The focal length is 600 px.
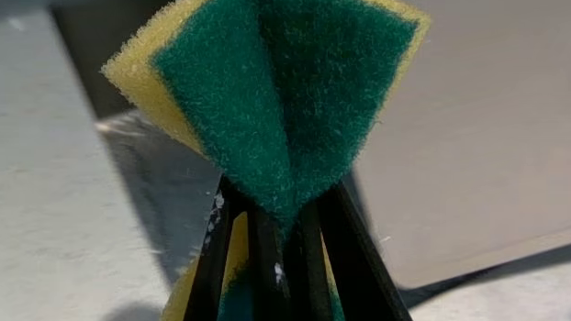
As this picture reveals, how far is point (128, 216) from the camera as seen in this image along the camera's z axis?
0.462 m

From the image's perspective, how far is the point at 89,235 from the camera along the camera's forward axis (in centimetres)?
44.9

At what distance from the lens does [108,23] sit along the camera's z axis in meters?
0.582

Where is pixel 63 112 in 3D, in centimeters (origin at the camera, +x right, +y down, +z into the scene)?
(-19.1, -4.1, 50.1)

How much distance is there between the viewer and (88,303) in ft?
1.386

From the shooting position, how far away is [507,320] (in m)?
0.468

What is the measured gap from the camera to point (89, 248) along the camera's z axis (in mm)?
444

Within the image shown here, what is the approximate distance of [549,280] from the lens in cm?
49.0

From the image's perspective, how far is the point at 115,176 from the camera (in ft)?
1.569

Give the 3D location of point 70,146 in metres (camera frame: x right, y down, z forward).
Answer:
(-0.180, -0.012, 0.485)

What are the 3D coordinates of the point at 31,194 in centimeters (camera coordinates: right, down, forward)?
(-20.2, 2.7, 45.7)

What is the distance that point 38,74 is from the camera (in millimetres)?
518
